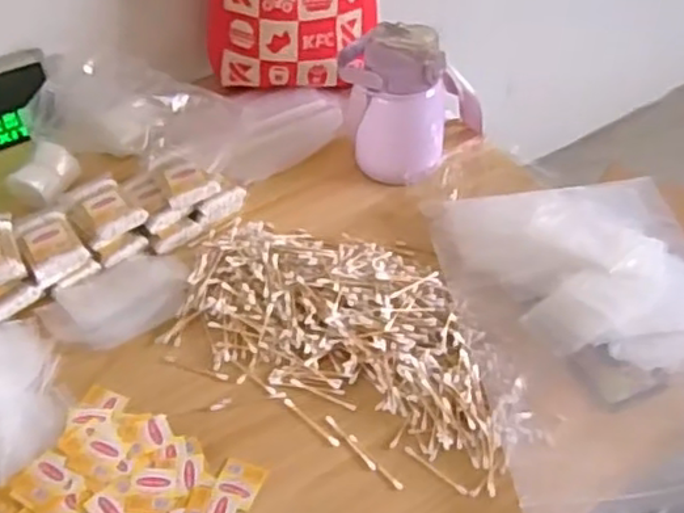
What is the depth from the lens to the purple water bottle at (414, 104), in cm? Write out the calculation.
Edge pixels: (352, 41), (434, 169)
Actual size across the line of sight ~ 17.6 cm
Size in the image = sqrt((434 - 352)**2 + (169 - 41)**2) = 152 px
Focal length ~ 780 px
Depth = focal length * actual size / size in the image = 780 * 17.6 / 152 = 90.3 cm
